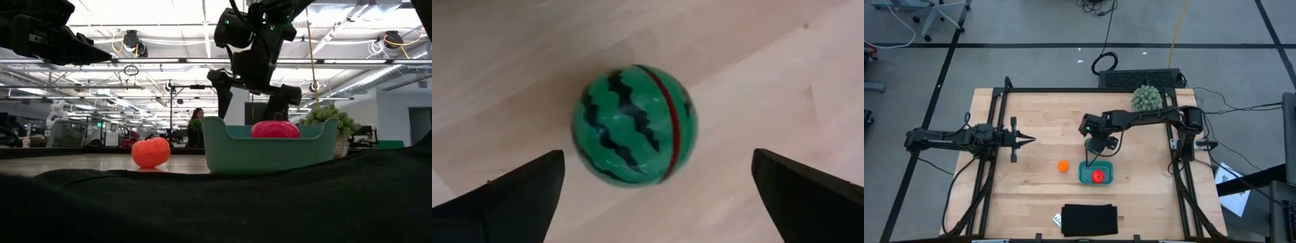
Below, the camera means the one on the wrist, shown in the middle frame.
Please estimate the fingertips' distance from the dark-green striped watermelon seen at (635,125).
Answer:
approx 1.7 centimetres
